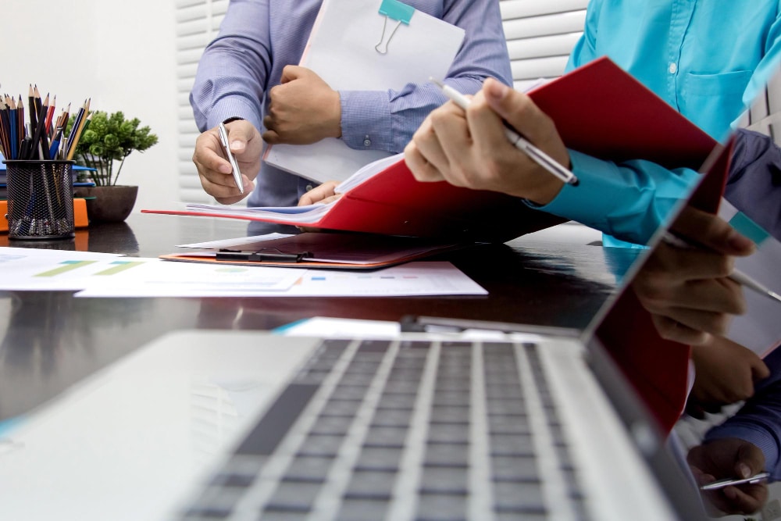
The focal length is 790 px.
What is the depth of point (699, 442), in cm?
46.2
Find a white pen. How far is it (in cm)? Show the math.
Location: (516, 140)
Edges: (430, 78), (577, 183)
Size in the image = √((577 - 430)² + (183 - 78)²) = 181 px
Real size ≈ 12.4 cm
Distance from the camera = focal length · real size / size in the image = 790 · 12.4 / 181 = 54.1 cm
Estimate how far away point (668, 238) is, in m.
0.39
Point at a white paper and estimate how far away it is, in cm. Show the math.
Location: (307, 283)
Edges: (76, 295), (476, 283)
Size in the image = √((476 - 76)² + (295 - 283)²) = 400 px
Real size ≈ 29.3 cm
Distance from the camera = focal length · real size / size in the image = 790 · 29.3 / 400 = 57.9 cm
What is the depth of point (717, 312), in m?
0.42
